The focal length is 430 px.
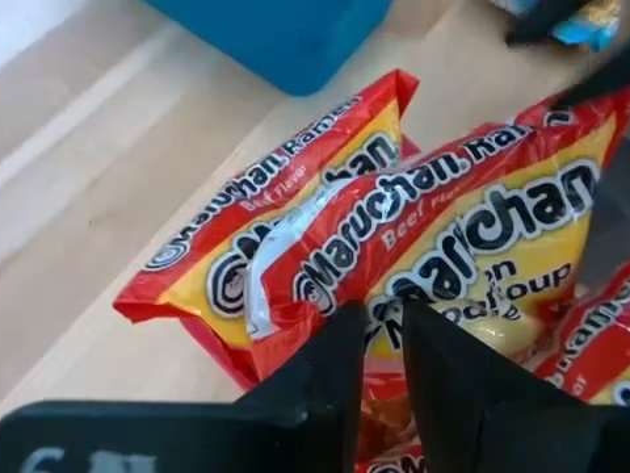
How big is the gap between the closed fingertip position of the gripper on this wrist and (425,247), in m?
0.021

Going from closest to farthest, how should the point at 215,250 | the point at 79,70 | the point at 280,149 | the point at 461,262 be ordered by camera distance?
the point at 461,262 → the point at 215,250 → the point at 280,149 → the point at 79,70

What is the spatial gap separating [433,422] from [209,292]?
0.264ft

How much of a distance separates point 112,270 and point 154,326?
3.8cm

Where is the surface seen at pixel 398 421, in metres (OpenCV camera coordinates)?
(0.024, 0.053, 0.120)

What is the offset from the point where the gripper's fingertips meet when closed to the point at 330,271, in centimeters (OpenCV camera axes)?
(-1.3, -1.1, 0.3)

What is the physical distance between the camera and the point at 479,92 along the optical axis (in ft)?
0.962

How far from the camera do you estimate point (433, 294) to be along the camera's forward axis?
0.353ft

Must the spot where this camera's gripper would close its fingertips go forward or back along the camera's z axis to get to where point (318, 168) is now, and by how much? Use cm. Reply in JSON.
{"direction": "forward", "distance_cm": 5.3}

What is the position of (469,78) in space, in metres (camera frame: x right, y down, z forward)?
(0.110, -0.113, 0.297)

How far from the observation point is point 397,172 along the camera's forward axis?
0.114m

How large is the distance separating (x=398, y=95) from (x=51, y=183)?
0.196 m

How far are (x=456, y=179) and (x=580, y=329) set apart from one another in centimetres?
5.5

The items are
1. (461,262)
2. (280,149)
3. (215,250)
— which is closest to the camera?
(461,262)

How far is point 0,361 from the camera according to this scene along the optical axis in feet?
0.693

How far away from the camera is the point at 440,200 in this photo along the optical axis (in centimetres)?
11.0

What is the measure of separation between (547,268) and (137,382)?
19.3 centimetres

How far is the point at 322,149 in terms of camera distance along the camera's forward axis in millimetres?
163

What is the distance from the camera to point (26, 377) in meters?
0.210

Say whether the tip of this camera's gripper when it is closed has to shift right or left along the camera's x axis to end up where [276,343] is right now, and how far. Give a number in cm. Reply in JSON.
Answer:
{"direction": "left", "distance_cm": 2.7}

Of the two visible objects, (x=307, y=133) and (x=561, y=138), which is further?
(x=307, y=133)

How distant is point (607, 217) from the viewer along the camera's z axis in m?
0.267

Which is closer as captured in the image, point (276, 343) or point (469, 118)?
point (276, 343)

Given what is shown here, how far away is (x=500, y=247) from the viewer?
0.362ft

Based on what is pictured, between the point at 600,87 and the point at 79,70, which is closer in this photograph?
the point at 600,87

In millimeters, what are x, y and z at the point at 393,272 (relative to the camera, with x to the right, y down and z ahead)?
(20, 9, 108)

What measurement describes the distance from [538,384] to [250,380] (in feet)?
0.369
